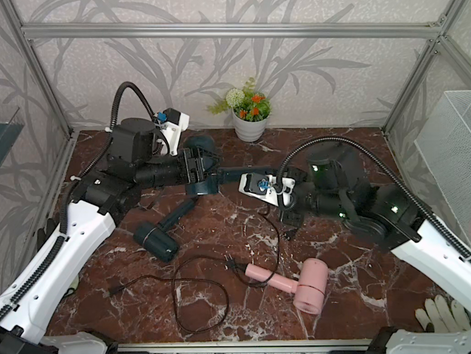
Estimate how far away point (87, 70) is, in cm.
108.0
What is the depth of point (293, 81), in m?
1.130
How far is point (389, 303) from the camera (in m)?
0.844
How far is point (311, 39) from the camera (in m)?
1.011
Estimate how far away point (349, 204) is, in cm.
47.7
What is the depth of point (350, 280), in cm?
88.3
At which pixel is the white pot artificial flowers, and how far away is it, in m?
(251, 110), 1.070 m
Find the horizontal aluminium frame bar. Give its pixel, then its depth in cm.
(187, 30), 98.3 cm
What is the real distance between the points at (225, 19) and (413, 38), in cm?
56.6
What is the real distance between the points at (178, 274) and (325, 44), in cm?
79.4
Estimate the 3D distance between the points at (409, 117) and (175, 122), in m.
0.911
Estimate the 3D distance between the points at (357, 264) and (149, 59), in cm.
84.8
